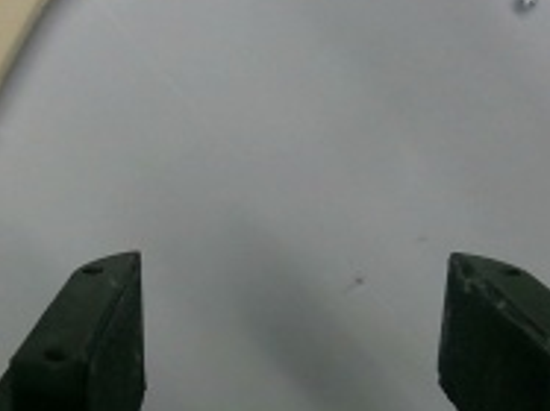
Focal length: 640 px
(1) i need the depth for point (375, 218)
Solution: About 0.149 metres from the camera.
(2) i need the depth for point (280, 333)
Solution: About 0.149 metres from the camera.
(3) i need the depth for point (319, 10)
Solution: About 0.147 metres from the camera.
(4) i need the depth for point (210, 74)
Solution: About 0.147 metres from the camera.
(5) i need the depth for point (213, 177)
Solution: About 0.147 metres from the camera.
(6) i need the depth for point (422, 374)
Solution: About 0.150 metres from the camera.
